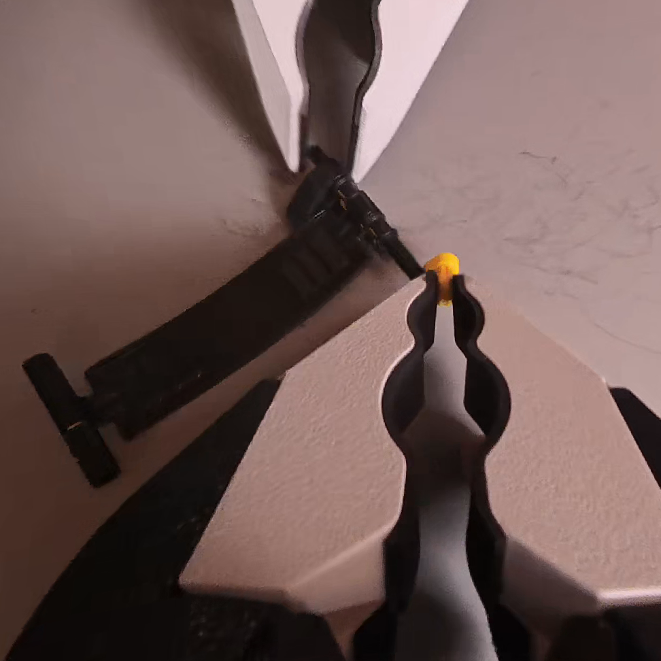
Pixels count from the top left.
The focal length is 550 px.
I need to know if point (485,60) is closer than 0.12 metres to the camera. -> No
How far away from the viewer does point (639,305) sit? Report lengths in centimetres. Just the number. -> 15.4
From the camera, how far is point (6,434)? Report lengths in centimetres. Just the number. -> 17.5
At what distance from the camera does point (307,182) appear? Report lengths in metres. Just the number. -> 0.175
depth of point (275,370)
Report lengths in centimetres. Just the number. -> 16.8
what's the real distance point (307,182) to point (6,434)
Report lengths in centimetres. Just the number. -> 10.9
